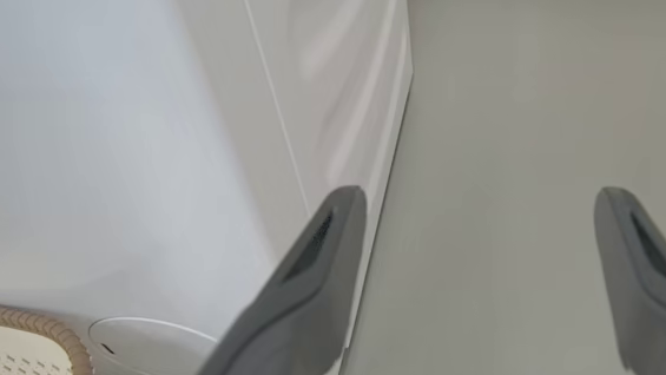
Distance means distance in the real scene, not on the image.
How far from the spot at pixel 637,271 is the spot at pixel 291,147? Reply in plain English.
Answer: Straight line: 27.9 centimetres.
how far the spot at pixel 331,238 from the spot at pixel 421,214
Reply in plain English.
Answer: Around 53.6 centimetres.
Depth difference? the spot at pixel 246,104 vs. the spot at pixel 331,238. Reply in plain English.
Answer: The gap is 19.4 centimetres.
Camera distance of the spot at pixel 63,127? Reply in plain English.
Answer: Depth: 29.2 centimetres.
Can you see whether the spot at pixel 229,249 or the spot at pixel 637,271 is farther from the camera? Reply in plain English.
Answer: That would be the spot at pixel 229,249.
